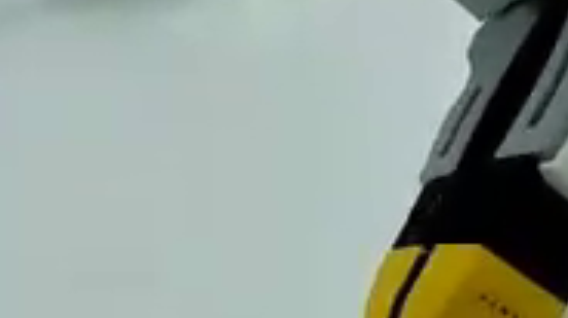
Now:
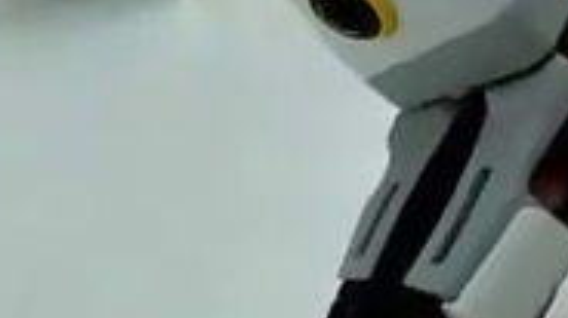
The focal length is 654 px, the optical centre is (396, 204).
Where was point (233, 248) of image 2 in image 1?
[309, 190]
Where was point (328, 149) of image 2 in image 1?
[409, 98]
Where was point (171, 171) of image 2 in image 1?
[242, 122]
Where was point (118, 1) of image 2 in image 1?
out of view
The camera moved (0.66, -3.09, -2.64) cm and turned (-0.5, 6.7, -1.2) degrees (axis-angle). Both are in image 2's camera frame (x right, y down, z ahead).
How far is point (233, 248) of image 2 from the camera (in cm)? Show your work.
Same point in image 1: (309, 190)
Lens distortion: small
Corrected for the turn = (309, 190) rotated by (0.5, -6.7, 1.2) degrees = (230, 181)
Shift in y = 181 − 248 = -67 px
Pixels from centre = 181 − 204 = -23 px
Depth = (focal length × move down − pixels from centre × move ahead) / shift = (654 × (-3.09) − (-23) × (-2.64)) / (-67) = (-2020.86 − 60.72) / (-67) = -2081.58 / (-67) = 31.1 cm
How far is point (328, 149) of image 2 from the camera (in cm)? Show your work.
Same point in image 1: (409, 98)
Lens distortion: small
Corrected for the turn = (409, 98) rotated by (0.5, -6.7, 1.2) degrees = (335, 91)
Shift in y = 91 − 149 = -58 px
Pixels from centre = 91 − 204 = -113 px
Depth = (focal length × move down − pixels from centre × move ahead) / shift = (654 × (-3.09) − (-113) × (-2.64)) / (-58) = (-2020.86 − 298.32) / (-58) = -2319.18 / (-58) = 40.0 cm
